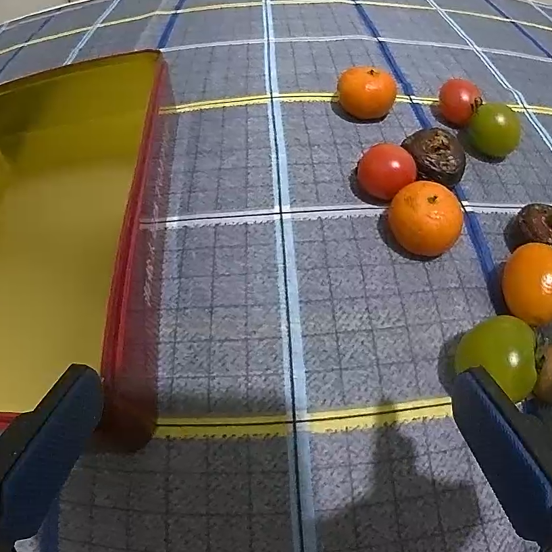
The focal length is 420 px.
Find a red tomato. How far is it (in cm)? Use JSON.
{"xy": [384, 168], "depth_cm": 20.2}
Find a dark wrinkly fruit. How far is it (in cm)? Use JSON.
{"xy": [437, 153], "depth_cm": 21.2}
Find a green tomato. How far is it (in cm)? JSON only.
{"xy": [501, 345], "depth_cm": 13.5}
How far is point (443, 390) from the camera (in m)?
0.156
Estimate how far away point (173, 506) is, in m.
0.132
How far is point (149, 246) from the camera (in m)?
0.176
